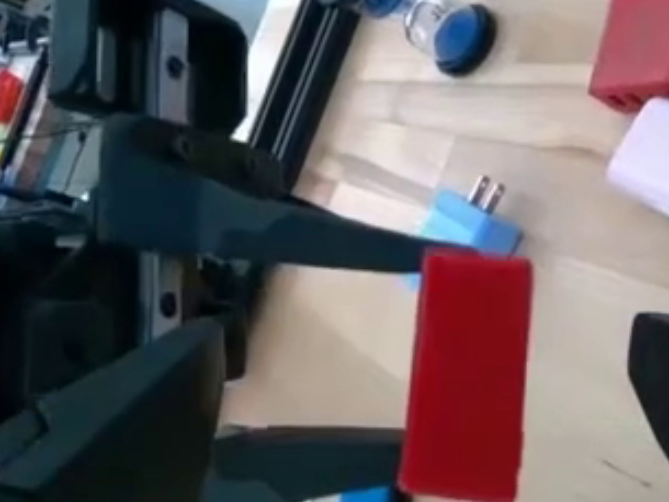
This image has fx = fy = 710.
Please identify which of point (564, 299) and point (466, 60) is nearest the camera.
Point (564, 299)
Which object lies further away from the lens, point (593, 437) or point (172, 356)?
Point (593, 437)
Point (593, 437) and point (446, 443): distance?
21.3 centimetres
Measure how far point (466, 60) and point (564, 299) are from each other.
16.8 centimetres
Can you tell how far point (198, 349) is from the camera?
9.4 centimetres
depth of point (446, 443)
10.5 centimetres
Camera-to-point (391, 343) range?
41.3 centimetres
